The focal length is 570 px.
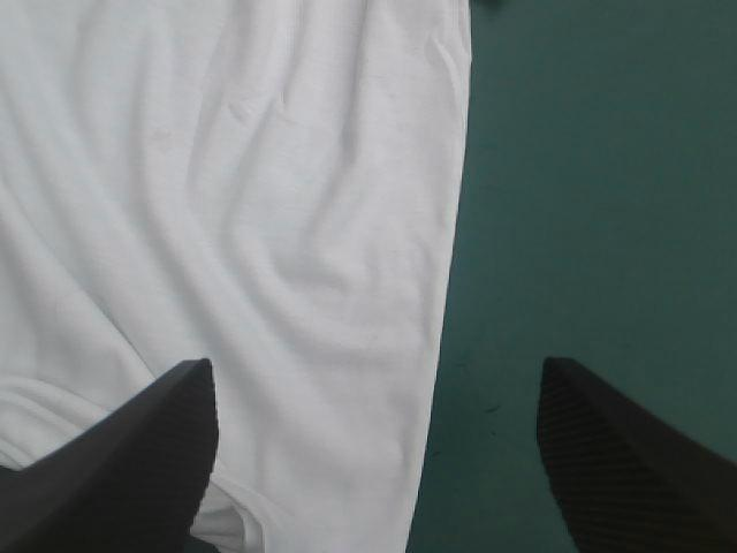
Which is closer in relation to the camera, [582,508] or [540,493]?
[582,508]

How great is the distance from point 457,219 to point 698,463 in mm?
206

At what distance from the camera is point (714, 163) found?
0.281m

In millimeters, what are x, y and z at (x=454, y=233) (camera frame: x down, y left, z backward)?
(-8, -42, -277)

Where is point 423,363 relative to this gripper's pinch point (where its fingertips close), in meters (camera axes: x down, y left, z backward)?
(0.021, -0.025, -0.143)

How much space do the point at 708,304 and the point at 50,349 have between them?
307 mm

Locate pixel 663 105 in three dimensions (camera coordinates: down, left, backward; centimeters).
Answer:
(-7.2, -14.8, -28.7)

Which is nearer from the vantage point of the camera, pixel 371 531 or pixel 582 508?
pixel 582 508

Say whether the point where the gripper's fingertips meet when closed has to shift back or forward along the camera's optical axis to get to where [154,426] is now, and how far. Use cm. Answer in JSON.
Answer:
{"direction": "back", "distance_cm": 3.0}

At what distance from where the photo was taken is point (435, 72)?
0.952 feet

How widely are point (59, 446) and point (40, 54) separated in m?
0.193

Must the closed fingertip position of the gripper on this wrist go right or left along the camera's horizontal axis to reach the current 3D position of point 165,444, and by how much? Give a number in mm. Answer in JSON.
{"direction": "left", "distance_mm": 35}

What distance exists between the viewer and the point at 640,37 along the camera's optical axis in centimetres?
29.5

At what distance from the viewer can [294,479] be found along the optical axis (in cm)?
25.6

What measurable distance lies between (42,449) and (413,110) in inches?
9.26

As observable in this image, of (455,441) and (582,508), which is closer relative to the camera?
(582,508)

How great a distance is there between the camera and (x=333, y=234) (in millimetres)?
275

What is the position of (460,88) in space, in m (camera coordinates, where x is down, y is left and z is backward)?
(-0.082, -0.047, -0.288)

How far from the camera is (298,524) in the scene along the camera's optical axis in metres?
0.252

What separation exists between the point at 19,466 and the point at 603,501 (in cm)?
26.0

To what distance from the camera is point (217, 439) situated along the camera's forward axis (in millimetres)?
123

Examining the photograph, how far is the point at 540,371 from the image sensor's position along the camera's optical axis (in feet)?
0.865

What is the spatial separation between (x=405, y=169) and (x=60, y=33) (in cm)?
18.7

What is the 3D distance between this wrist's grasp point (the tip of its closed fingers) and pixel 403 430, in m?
0.147

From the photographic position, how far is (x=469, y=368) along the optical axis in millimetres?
264
